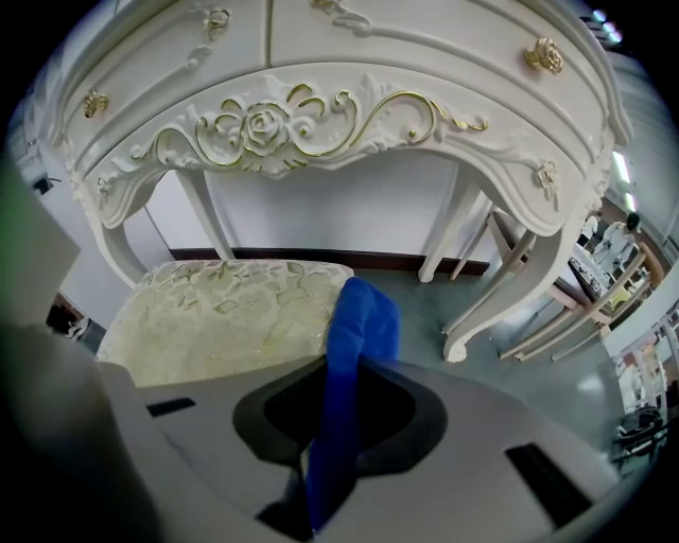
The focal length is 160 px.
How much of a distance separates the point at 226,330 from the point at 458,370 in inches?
27.85

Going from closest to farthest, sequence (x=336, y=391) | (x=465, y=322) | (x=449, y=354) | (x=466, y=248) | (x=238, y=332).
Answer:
(x=336, y=391)
(x=238, y=332)
(x=465, y=322)
(x=449, y=354)
(x=466, y=248)

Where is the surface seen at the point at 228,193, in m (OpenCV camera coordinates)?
(-0.443, -0.321, 0.506)

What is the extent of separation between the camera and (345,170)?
47.1 centimetres

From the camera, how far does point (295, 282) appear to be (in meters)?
0.153

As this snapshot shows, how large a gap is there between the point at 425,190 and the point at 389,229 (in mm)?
207

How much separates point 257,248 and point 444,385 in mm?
801

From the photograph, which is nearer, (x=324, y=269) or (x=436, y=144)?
(x=436, y=144)

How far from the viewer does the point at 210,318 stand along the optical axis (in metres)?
0.118

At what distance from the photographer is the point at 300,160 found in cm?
10.9

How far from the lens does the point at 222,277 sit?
0.154 m

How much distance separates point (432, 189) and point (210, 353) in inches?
27.44

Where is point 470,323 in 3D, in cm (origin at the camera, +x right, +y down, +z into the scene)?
(35.1, 13.2, 36.3)

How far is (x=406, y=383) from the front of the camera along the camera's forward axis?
2.54 inches

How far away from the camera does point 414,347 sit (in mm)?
543

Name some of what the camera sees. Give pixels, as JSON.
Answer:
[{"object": "cloth", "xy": [359, 319]}]

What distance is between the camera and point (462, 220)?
464 mm

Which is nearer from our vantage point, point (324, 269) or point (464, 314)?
point (324, 269)
